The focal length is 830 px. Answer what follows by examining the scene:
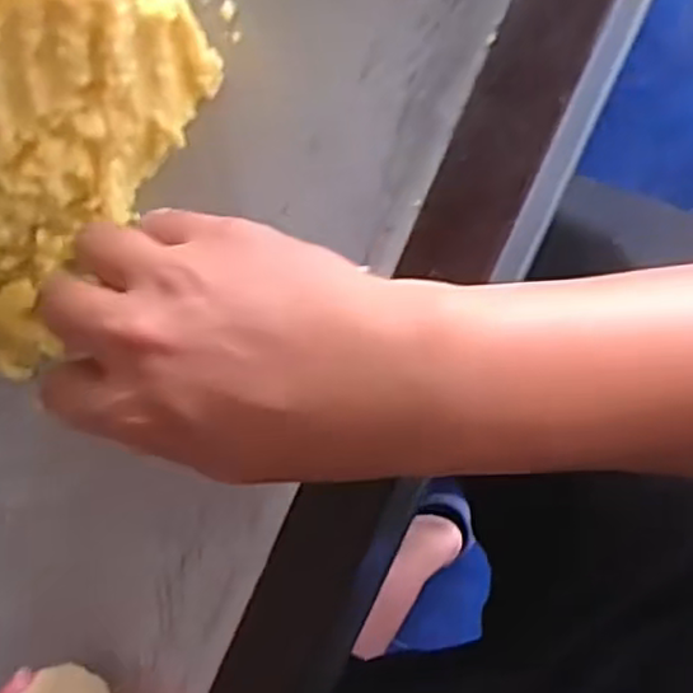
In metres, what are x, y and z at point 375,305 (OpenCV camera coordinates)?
(0.010, -0.012, 0.273)

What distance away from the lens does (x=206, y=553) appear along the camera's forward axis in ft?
1.187

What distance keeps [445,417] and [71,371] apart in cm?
13.4

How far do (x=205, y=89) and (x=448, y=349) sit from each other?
6.45 inches

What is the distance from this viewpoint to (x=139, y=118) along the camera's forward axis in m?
0.350

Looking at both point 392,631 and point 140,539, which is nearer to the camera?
point 140,539

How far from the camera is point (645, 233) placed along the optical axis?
467 millimetres

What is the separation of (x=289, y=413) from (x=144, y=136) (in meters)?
0.146

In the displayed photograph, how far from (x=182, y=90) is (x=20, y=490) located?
183mm

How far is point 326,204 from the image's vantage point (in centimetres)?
35.1

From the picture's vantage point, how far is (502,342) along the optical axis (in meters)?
0.264

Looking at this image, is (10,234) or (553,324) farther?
(10,234)

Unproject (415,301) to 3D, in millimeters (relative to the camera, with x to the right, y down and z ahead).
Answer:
(23, -14, 271)

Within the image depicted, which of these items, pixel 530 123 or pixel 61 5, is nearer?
pixel 61 5

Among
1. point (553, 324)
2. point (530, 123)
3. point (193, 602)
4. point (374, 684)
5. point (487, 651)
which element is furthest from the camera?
point (374, 684)

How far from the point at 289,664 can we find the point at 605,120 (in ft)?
2.879

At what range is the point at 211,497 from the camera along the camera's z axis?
362 mm

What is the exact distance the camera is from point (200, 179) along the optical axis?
0.369 meters

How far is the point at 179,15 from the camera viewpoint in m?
0.334

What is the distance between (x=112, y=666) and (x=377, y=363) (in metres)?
0.202

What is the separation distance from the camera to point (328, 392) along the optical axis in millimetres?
267

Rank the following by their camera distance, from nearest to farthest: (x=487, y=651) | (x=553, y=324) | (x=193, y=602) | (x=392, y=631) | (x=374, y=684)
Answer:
(x=553, y=324) → (x=193, y=602) → (x=487, y=651) → (x=374, y=684) → (x=392, y=631)

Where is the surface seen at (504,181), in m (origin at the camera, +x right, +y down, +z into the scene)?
(0.061, -0.062, 0.321)
